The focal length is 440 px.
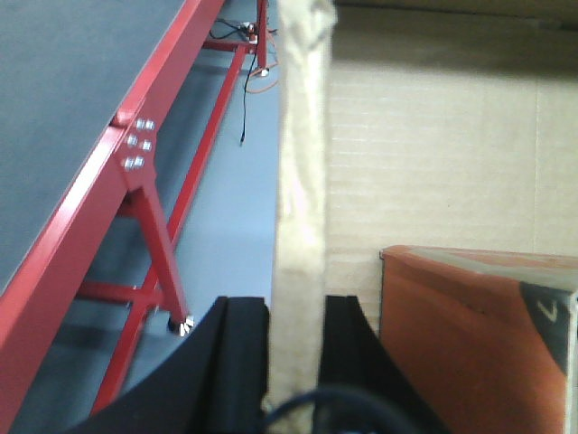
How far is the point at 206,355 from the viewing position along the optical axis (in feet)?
0.279

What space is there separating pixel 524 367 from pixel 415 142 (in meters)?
0.147

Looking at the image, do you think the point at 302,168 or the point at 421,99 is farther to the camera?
the point at 421,99

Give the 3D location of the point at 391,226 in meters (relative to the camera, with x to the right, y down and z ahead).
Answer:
(0.067, 0.017, 0.264)

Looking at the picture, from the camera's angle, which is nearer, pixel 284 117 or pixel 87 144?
pixel 284 117

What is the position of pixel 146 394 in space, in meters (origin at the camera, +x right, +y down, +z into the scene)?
(-0.021, 0.032, 0.072)

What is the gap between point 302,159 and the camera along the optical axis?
0.280ft

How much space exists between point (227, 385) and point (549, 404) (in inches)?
4.81

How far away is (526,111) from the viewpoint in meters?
0.277

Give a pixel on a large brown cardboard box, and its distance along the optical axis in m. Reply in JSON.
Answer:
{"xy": [434, 162], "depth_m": 0.270}

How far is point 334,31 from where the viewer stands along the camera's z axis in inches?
10.83

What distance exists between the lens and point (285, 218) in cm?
8.5

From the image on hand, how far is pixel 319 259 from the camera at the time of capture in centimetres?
8.3

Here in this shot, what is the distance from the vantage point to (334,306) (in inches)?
4.05

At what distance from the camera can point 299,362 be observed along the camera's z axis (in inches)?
3.17

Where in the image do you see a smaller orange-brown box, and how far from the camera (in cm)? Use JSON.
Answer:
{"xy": [470, 334], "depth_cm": 18.5}

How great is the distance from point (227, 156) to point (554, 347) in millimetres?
1124

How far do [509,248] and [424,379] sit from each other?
0.298 ft

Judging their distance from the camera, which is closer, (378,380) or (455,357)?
(378,380)
